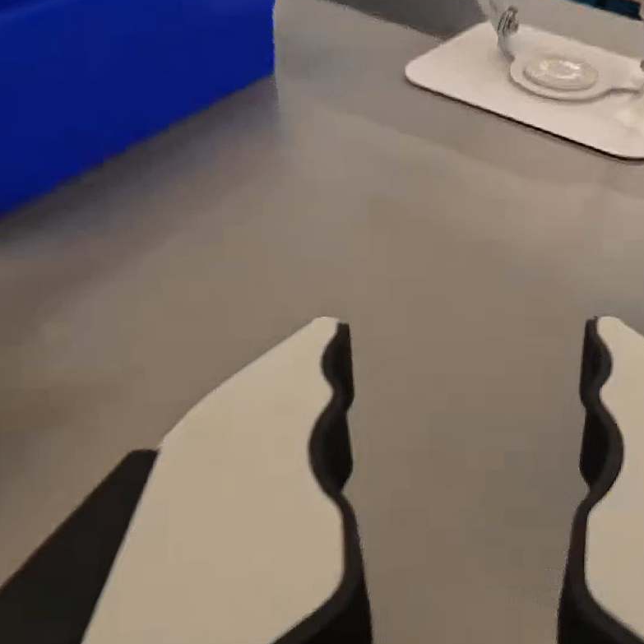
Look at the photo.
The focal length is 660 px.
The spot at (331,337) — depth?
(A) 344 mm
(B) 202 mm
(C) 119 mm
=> C
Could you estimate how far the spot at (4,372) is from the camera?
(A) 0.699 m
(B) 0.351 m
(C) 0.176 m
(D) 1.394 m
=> B
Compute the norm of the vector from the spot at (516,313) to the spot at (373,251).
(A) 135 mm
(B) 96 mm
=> B
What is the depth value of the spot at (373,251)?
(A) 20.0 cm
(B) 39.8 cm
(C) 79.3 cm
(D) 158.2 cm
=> B
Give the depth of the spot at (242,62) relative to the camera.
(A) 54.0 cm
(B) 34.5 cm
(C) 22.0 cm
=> A
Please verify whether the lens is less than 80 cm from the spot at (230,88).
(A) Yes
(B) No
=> A
